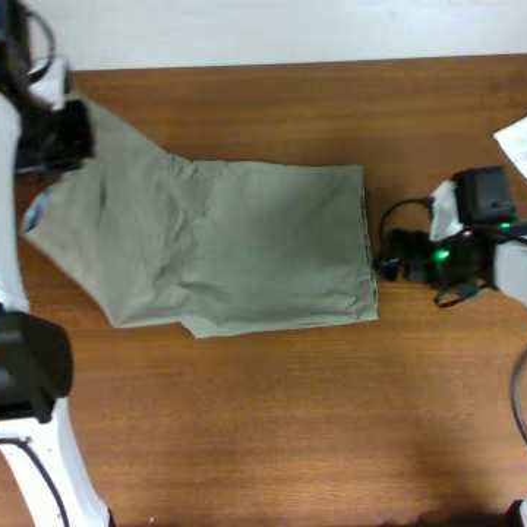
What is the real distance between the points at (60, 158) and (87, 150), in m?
0.030
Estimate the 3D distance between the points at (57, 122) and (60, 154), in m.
0.035
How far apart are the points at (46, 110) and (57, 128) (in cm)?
2.7
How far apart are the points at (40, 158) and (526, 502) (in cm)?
61.3
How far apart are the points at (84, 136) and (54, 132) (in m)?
0.033
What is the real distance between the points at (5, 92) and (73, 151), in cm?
16.1
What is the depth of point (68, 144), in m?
0.708
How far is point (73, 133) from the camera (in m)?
0.710
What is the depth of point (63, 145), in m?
0.708
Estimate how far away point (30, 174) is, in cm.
72.2
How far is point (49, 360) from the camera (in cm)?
53.7
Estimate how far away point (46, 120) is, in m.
0.662
